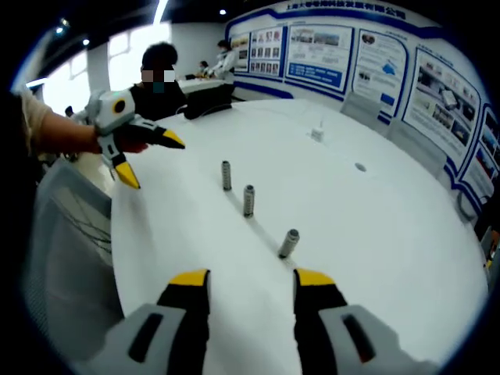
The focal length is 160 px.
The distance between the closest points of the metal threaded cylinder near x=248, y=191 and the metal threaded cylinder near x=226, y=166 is 59 mm.
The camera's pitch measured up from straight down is 48 deg.
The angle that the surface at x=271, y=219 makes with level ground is 0 deg.
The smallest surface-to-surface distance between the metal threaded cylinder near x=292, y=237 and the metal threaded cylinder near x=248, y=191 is 72 mm.
